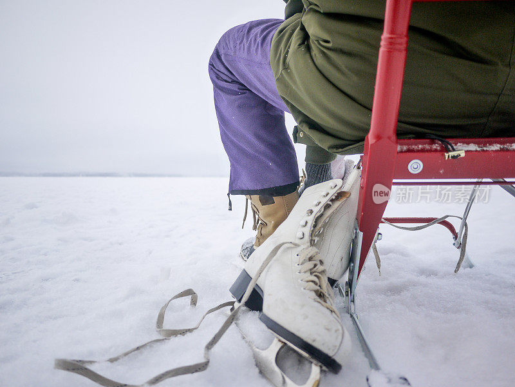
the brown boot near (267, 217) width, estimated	9.4 cm
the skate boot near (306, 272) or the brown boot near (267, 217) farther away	the brown boot
